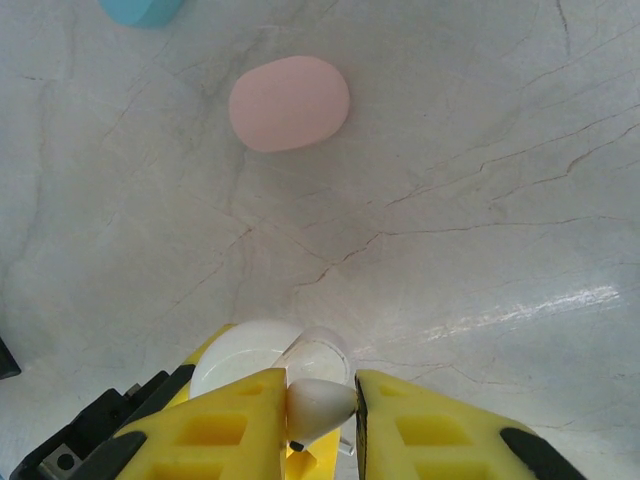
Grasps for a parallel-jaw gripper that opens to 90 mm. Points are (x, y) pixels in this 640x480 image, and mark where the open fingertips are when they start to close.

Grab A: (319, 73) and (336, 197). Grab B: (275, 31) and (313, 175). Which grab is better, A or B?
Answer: B

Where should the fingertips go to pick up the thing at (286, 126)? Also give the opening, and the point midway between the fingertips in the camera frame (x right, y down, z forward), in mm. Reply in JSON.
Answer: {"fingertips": [[283, 40], [309, 165]], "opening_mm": 62, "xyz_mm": [-9, -70, 202]}

